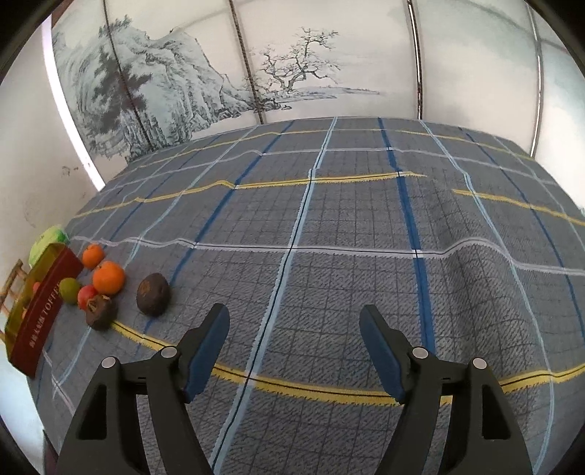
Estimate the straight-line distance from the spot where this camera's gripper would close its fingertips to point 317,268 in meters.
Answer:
0.049

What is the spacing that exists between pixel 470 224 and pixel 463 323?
93 millimetres

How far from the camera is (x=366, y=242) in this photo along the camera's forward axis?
0.179 meters

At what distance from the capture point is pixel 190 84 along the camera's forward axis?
1.807 ft

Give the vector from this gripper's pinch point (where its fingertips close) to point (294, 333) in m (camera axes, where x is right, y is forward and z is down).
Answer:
(0.000, 0.007, 0.018)

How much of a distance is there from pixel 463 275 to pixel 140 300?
25.2 centimetres

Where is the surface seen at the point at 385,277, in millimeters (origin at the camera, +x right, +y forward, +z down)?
(67, 152, 22)

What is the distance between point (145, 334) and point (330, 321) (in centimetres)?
14.9

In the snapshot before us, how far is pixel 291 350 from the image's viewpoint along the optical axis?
0.420ft

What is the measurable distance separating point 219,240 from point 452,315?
8.24 inches

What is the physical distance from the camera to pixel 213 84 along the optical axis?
0.559 metres

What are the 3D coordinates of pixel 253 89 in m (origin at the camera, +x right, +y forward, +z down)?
(-0.121, 0.568, -0.493)

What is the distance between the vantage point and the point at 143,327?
153 mm

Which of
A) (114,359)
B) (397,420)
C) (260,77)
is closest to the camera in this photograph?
(114,359)

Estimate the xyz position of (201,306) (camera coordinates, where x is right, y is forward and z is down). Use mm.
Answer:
(-72, 162, 46)

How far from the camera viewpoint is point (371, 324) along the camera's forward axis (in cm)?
9.2

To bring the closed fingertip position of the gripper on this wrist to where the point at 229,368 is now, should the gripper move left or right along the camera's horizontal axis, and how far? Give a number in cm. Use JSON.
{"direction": "left", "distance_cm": 4.1}

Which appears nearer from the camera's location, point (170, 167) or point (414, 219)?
point (414, 219)

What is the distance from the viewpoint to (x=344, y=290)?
5.96 inches

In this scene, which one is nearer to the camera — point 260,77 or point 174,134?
point 260,77

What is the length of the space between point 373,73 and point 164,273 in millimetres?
662

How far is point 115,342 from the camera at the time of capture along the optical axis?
14.4 cm

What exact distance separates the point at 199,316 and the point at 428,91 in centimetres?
71.9

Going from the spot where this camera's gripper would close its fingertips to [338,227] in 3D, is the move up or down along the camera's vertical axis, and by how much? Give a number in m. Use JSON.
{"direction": "up", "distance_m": 0.055}

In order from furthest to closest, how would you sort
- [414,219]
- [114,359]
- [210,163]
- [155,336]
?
[210,163]
[414,219]
[155,336]
[114,359]

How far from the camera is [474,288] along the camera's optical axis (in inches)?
4.54

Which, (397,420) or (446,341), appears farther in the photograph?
(446,341)
